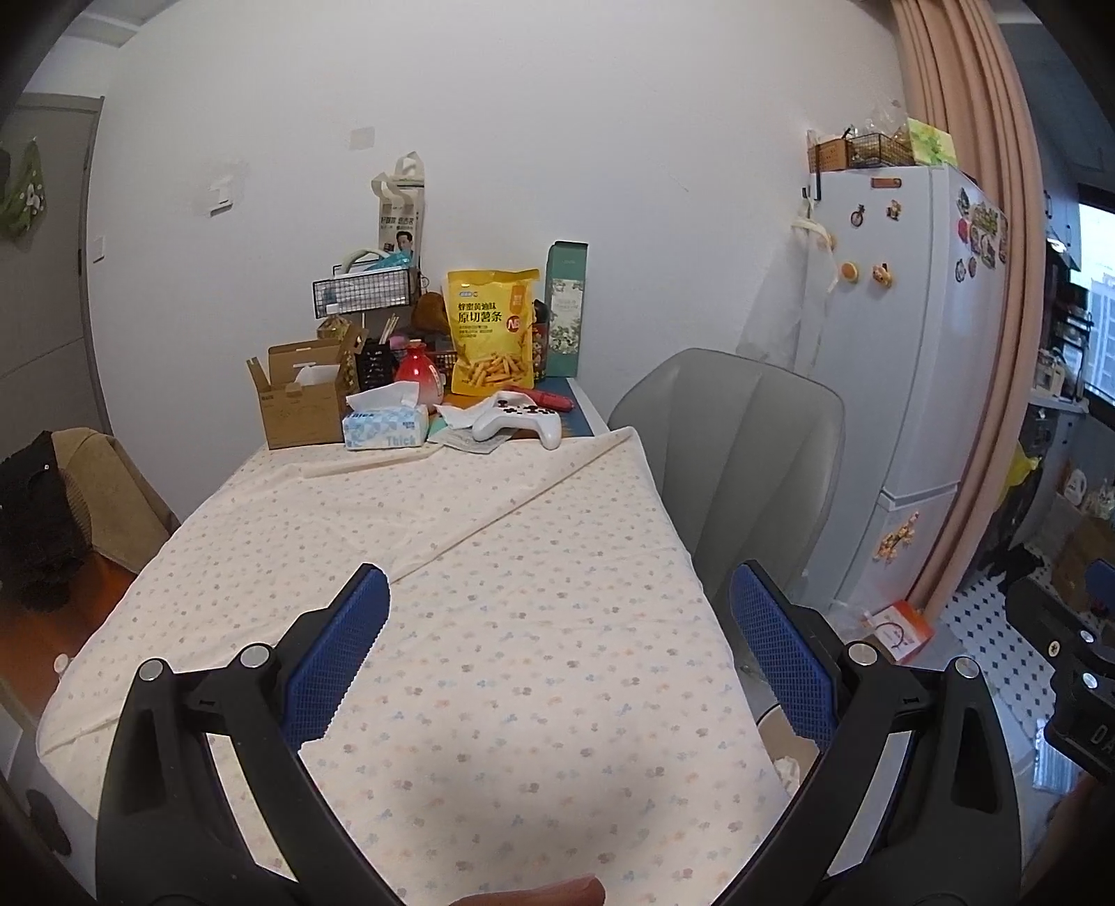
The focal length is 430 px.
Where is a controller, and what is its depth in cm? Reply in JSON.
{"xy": [509, 413], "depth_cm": 73.9}
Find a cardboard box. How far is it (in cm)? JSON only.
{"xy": [300, 417], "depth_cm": 66.9}
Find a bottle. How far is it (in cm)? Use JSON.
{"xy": [416, 366], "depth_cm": 80.5}
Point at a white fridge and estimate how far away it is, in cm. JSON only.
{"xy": [904, 338], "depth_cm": 77.5}
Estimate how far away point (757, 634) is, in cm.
9.2
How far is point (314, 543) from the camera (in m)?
0.455
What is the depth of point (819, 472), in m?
0.550
